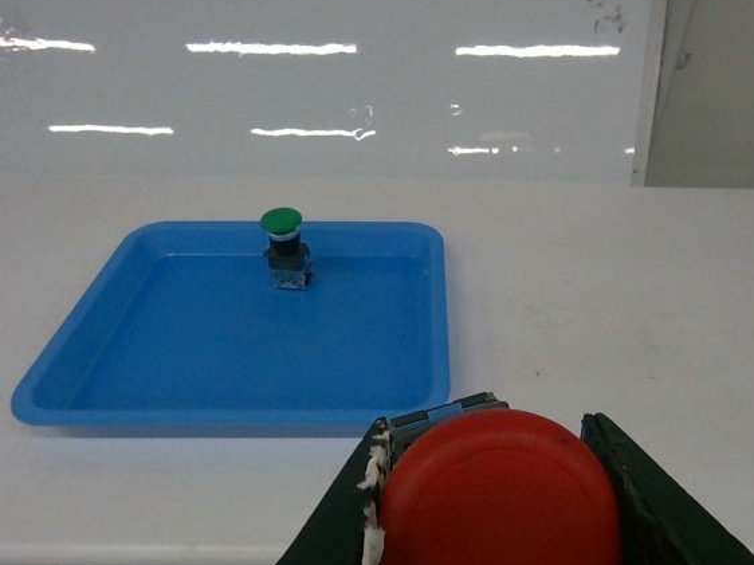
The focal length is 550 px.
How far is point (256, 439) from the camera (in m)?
0.406
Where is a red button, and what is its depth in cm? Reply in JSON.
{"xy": [499, 517], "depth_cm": 7.6}
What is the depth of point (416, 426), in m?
0.097
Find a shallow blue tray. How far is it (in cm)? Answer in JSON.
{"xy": [416, 383], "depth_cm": 44.0}
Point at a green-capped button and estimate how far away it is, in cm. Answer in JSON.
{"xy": [279, 235], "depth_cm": 47.9}
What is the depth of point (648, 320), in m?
0.518
